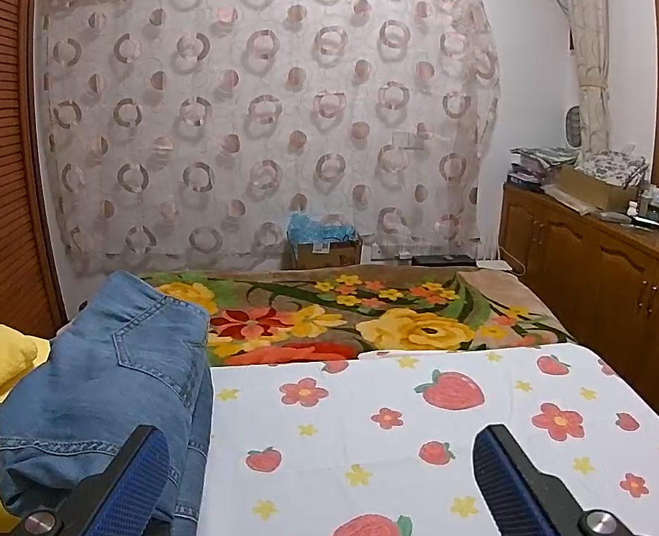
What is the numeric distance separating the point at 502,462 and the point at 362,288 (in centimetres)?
131.7

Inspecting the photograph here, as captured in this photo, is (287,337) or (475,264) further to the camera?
(475,264)

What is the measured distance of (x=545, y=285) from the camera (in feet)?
6.38

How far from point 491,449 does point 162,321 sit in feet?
1.26

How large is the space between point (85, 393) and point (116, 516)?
0.911 ft

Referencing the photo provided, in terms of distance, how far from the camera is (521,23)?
1.96m

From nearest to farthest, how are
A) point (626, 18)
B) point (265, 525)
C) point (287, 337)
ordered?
point (265, 525)
point (287, 337)
point (626, 18)

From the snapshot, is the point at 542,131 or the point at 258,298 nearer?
the point at 258,298

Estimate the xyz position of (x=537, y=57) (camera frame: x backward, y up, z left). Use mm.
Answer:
(-2031, 1169, -1116)

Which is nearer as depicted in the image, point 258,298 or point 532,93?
point 258,298

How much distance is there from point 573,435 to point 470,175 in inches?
76.69

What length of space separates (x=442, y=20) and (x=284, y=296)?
1.60 meters

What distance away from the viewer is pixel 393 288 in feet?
4.70

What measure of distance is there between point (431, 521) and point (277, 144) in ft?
6.21

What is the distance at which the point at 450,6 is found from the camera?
6.198 ft

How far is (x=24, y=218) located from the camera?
0.96 meters

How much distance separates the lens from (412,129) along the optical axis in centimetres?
207.3

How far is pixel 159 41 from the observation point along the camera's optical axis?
1.74m

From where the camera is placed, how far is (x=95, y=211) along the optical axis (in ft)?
6.36

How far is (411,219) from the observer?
2213 millimetres

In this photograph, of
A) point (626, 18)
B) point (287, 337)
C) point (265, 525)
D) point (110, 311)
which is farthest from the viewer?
point (626, 18)

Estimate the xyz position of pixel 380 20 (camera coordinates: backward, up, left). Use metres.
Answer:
(-1.881, 1.191, -0.247)

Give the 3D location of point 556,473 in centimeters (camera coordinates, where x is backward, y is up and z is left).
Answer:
(-35.4, -19.1, -22.2)
